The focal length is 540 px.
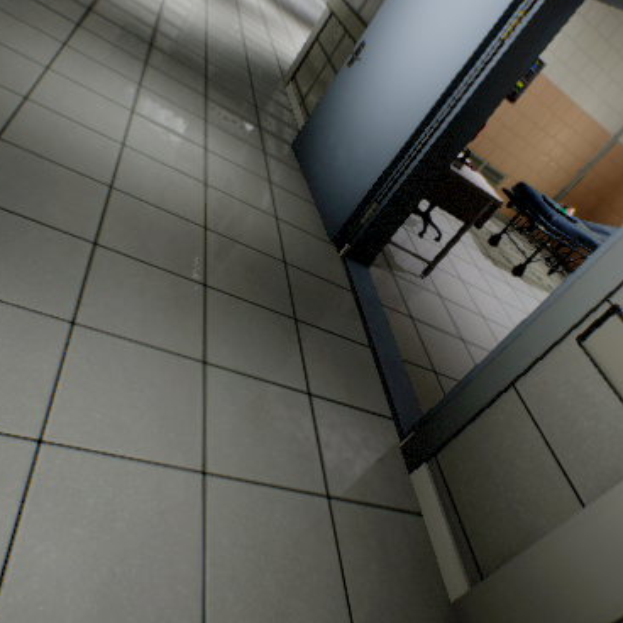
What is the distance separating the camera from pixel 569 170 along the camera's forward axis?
7.50 meters

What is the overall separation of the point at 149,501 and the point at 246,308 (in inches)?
44.7

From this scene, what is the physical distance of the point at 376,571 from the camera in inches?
76.7

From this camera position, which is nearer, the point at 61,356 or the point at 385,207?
the point at 61,356

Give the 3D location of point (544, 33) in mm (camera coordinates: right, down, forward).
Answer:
(1296, -1550, 2834)

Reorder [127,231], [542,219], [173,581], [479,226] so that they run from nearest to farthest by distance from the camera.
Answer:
[173,581] → [127,231] → [479,226] → [542,219]

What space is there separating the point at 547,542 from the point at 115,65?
3.90 meters

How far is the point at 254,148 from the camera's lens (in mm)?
4241

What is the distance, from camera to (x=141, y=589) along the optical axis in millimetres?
1487

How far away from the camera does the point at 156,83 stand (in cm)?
404

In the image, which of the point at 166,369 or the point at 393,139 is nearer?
the point at 166,369

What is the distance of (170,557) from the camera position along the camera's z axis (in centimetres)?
159

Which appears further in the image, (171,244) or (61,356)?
(171,244)

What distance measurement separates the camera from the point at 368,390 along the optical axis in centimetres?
272

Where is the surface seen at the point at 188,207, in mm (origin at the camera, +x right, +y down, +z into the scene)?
(-663, -582, 3016)

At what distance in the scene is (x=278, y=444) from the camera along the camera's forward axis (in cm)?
212

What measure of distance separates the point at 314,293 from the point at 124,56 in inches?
97.1

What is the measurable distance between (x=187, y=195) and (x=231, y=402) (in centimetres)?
144

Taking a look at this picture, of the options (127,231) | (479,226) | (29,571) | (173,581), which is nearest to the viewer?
(29,571)

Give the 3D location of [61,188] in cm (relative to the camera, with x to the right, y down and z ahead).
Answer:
(-111, -56, 250)

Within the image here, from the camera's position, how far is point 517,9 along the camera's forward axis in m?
2.84

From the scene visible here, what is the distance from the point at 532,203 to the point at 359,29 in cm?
257

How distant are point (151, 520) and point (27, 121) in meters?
2.11
